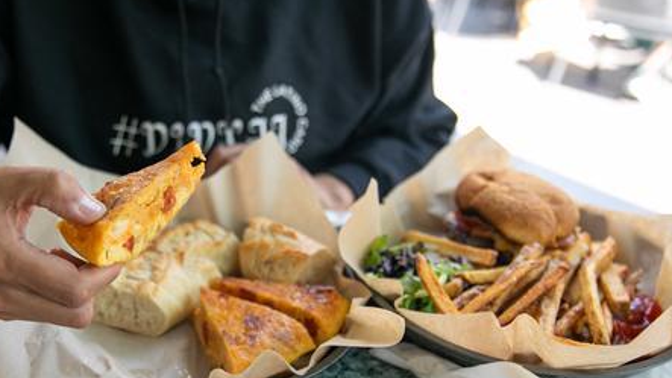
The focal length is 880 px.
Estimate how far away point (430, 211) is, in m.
0.81
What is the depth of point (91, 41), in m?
0.87
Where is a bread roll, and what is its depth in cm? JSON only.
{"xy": [167, 278], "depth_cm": 69.0}
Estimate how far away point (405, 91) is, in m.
0.96
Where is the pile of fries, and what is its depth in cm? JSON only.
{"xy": [539, 286], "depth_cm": 67.8}
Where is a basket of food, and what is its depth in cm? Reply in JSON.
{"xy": [167, 310], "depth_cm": 66.5}
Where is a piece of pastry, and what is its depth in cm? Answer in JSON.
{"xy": [137, 208], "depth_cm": 55.8}
